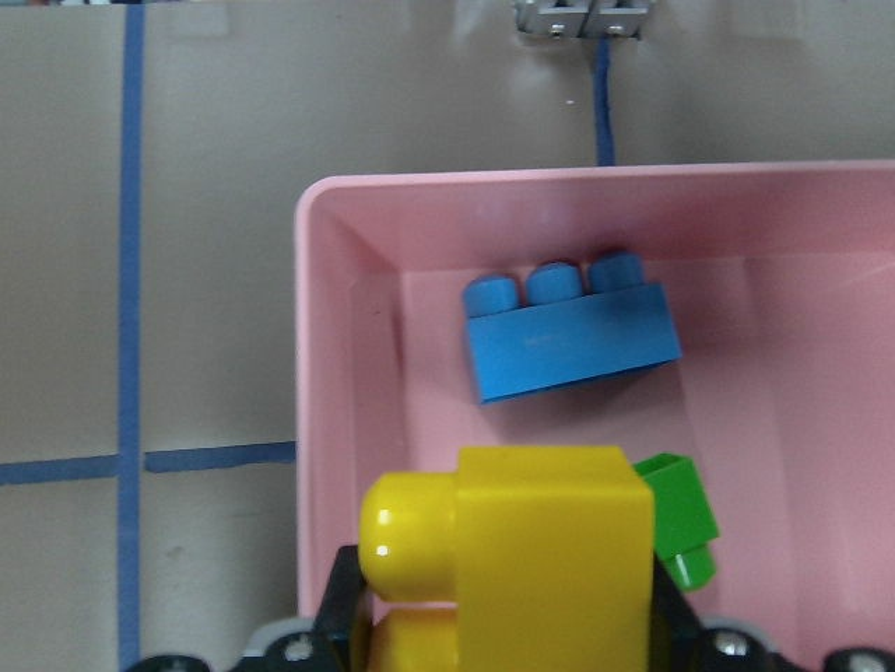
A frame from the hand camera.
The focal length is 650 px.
| longest extent of the block near (574,335) | 9.5 centimeters |
| required jaw opening for the block near (574,335) | 5.8 centimeters |
